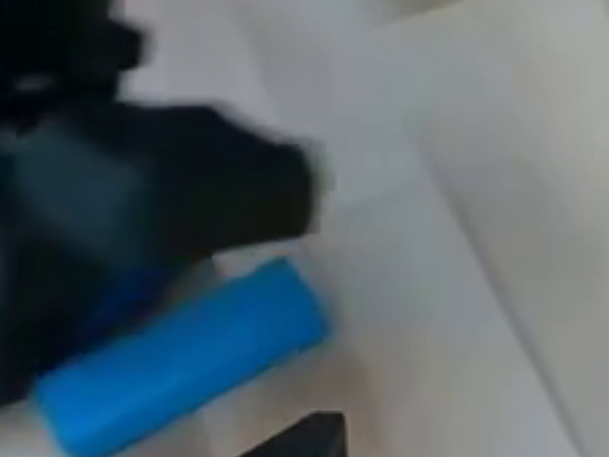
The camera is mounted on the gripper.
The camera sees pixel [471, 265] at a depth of 262 millimetres.
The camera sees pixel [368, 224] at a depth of 284 millimetres.
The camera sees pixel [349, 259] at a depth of 275 millimetres.
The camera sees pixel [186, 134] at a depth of 181 millimetres.
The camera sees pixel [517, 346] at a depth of 237 millimetres.
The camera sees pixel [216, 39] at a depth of 377 millimetres.
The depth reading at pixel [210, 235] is 179 millimetres.
